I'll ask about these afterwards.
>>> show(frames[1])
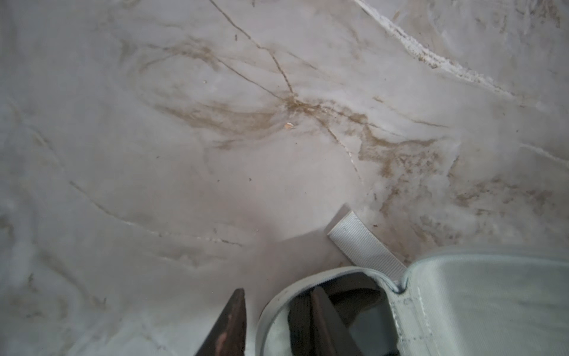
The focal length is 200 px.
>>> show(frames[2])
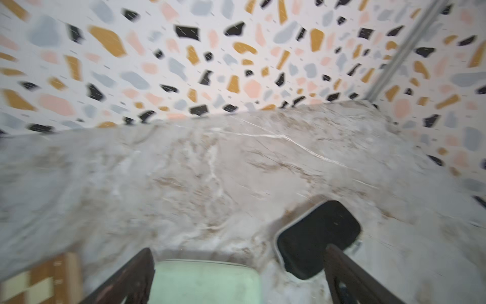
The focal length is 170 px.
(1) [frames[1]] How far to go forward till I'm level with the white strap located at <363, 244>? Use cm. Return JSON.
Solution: {"answer_cm": 3.7}
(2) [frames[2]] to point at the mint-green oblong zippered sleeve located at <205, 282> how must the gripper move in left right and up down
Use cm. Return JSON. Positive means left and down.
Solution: {"left_cm": 5.2, "down_cm": 18.0}
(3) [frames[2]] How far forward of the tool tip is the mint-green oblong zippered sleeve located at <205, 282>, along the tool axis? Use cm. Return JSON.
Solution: {"answer_cm": 8.5}
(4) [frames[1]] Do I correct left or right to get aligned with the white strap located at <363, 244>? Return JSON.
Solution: {"answer": "right"}
